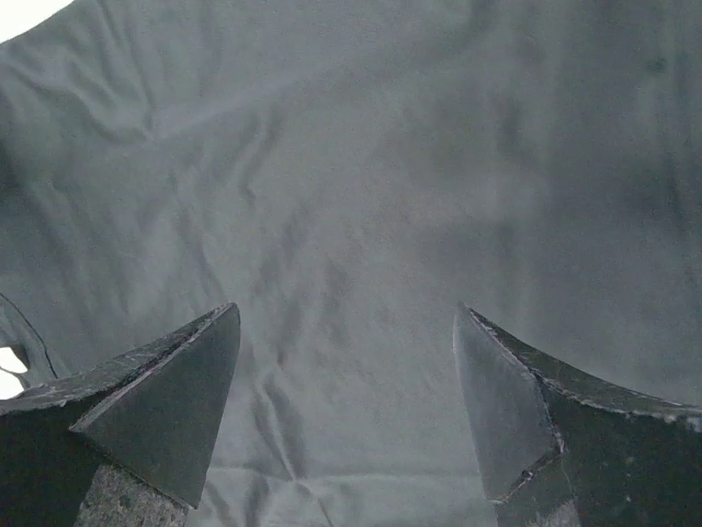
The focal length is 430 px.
Operator: I want to know how far the surface at x=58, y=471 is from the camera.
1. 6.2cm
2. 0.7cm
3. 3.0cm
4. 1.4cm
Robot: 1. 6.2cm
Operator: I want to know how far the surface at x=353, y=359 is from the camera.
1. 50.4cm
2. 26.8cm
3. 14.2cm
Robot: 2. 26.8cm
Operator: I want to know how far the surface at x=534, y=488 is from the camera.
1. 7.9cm
2. 13.8cm
Robot: 1. 7.9cm
Operator: I want to know how far the surface at x=315, y=439 is from the camera.
1. 30.9cm
2. 52.3cm
Robot: 1. 30.9cm
Operator: I want to know how far the surface at x=461, y=87 is from the camera.
1. 18.8cm
2. 43.3cm
3. 28.5cm
4. 12.4cm
Robot: 1. 18.8cm
Operator: I want to know how far the surface at x=91, y=198 is from the camera.
1. 30.1cm
2. 74.7cm
3. 19.1cm
4. 47.4cm
Robot: 1. 30.1cm
Operator: What depth would a depth sensor at the camera report for the surface at x=271, y=458?
1. 18.4cm
2. 33.7cm
3. 61.6cm
4. 112.6cm
Robot: 2. 33.7cm
